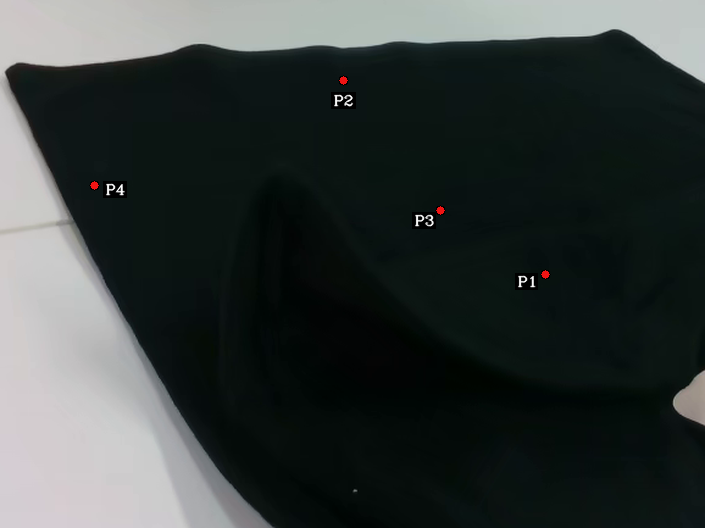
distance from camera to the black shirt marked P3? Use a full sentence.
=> The depth of the black shirt marked P3 is 0.408 m.
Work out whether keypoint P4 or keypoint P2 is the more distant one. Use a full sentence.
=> For keypoint P4 versus keypoint P2, the deeper object is keypoint P2.
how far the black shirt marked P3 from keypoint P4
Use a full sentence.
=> Measured point to point, the black shirt marked P3 and keypoint P4 are 0.180 m apart.
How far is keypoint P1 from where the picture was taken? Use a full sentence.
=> The camera is separated from keypoint P1 by 0.373 m.
